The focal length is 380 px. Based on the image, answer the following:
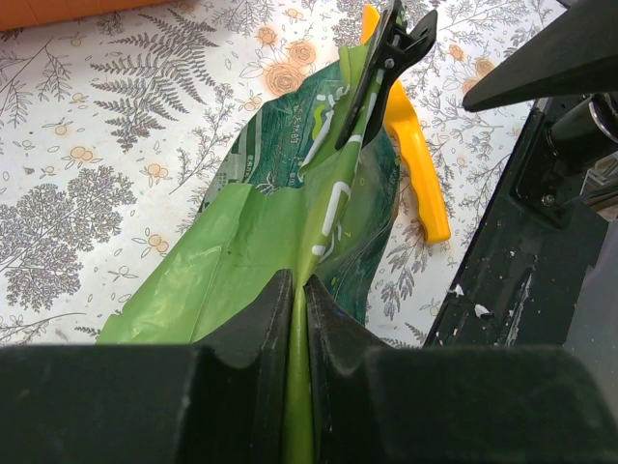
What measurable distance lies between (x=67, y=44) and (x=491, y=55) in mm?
450

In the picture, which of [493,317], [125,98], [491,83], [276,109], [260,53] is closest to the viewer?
[491,83]

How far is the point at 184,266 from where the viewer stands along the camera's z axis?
160mm

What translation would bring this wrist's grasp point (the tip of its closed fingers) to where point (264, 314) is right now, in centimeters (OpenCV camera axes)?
(-0.8, 0.2, -5.2)

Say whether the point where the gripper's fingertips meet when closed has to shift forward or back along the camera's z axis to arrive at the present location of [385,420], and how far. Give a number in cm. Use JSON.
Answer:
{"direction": "back", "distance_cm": 11.3}

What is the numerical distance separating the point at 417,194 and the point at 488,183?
105 millimetres

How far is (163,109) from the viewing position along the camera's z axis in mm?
330

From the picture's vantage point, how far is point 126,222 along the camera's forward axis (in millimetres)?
295

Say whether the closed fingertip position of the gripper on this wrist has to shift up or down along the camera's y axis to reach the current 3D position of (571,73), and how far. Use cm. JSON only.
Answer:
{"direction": "up", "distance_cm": 7.1}

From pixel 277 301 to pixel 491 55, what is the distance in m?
0.474

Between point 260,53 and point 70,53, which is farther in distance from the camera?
point 260,53

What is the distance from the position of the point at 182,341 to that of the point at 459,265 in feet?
0.928

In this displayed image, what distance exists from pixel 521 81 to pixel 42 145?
12.93 inches

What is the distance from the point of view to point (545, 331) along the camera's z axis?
35.2 cm

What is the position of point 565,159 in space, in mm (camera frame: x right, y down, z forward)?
(287, -83, 406)

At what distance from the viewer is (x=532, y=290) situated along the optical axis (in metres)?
0.363

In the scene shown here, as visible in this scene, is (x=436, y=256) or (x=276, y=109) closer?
(x=276, y=109)

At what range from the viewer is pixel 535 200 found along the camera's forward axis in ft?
1.282

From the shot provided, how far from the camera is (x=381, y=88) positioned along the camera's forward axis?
0.153 metres

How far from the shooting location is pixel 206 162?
32.4cm

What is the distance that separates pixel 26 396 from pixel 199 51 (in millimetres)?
382

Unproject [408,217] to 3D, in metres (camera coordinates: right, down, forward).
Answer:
(0.101, -0.017, 0.354)

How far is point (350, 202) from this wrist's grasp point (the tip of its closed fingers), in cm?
4.3

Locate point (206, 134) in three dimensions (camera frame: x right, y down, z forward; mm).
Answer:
(-84, -88, 332)

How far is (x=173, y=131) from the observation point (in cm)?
32.6

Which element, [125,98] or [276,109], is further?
[125,98]

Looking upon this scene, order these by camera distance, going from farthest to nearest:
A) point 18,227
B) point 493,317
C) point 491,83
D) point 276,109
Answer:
point 493,317 → point 18,227 → point 276,109 → point 491,83
